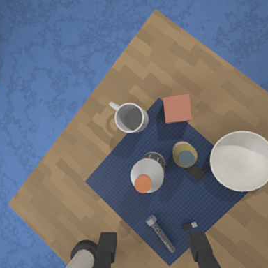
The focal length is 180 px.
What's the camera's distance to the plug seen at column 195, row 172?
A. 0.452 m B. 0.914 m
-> A. 0.452 m
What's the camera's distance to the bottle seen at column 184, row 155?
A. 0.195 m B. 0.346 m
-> B. 0.346 m
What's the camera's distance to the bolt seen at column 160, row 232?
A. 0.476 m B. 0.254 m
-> A. 0.476 m
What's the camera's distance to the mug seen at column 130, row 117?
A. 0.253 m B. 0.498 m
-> B. 0.498 m
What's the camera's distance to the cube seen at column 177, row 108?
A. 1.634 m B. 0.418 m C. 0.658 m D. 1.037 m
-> B. 0.418 m
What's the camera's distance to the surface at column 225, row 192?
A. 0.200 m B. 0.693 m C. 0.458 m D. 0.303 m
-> C. 0.458 m
